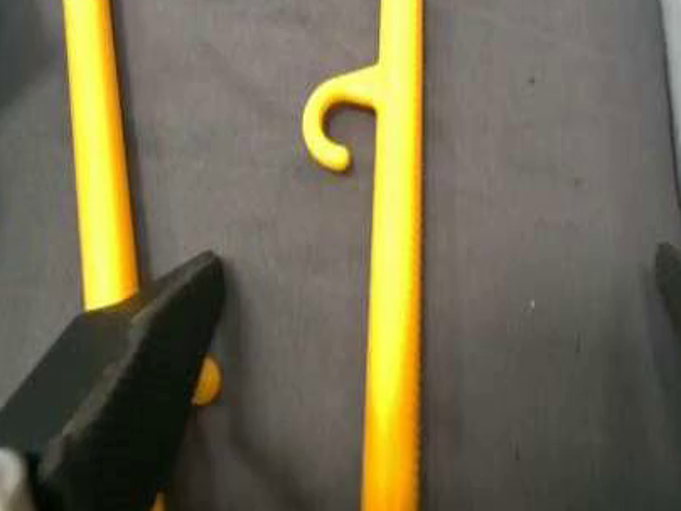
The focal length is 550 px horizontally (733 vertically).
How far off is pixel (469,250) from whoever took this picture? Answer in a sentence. The camera's distance to pixel (469,250) comes out to 14.1cm.
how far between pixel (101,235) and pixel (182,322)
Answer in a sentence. Measured point to point, pixel (101,235) and pixel (182,322) are 3.1cm apart.
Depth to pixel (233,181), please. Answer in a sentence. From the look of it, pixel (233,181) is 14.0cm from the camera.
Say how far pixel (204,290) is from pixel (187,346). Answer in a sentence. The distance separating pixel (204,290) and pixel (187,346) is roughly 1.2cm.
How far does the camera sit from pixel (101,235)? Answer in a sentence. The range from the camera to pixel (101,235) is 12.5cm.
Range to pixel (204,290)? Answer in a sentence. The distance between the lens and pixel (204,290) is 11.8cm.
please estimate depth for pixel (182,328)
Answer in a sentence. Pixel (182,328) has a depth from the camera of 10.7cm.
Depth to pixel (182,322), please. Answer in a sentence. Pixel (182,322) has a depth from the camera of 10.7cm.
